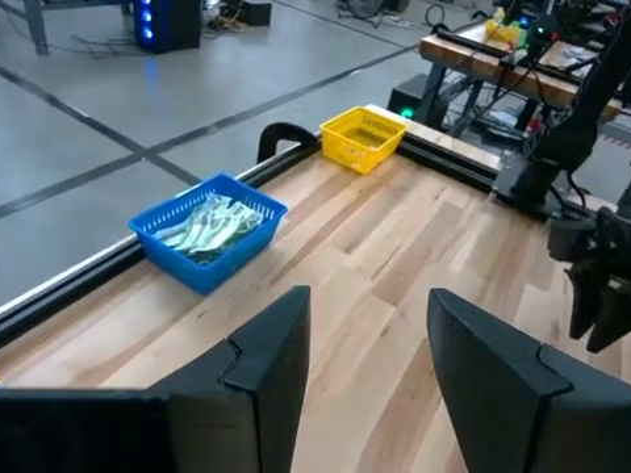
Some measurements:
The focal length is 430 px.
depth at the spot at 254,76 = 3.39 m
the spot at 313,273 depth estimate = 0.53 m
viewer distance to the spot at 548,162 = 0.70 m
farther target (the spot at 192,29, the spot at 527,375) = The spot at 192,29
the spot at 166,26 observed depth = 3.37 m
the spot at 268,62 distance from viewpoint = 3.71 m
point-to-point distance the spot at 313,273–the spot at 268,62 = 3.56 m
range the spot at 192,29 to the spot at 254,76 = 0.70 m
